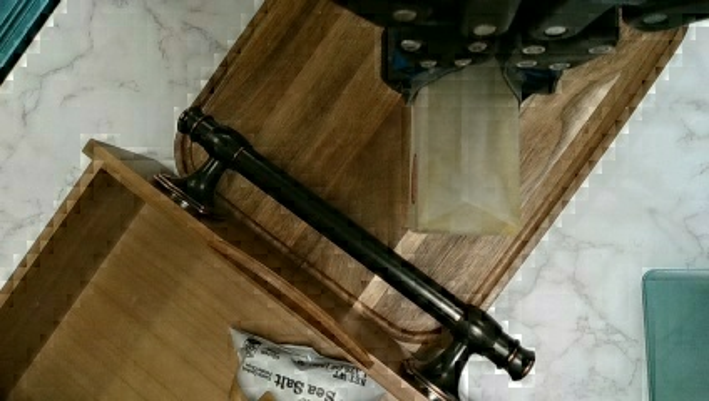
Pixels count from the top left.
Prompt: Guess how far the dark-brown board at pixel (318, 107) is from the lens. (Unit: mm) Roughly is fine. Digits only.
Response: 458

Prompt: How far does the camera sit from the lighter wooden drawer tray at pixel (107, 318)? (Unit: mm) Roughly is fine. Digits only.
Response: 460

Prompt: What is the direct line distance between the chips bag at pixel (301, 376) and the lighter wooden drawer tray at pixel (107, 318)? (Unit: mm) Roughly is fine. Digits only.
Response: 192

Prompt: Camera-to-spot at (40, 106) range? (Unit: mm) Roughly is fine. Digits only.
Response: 501

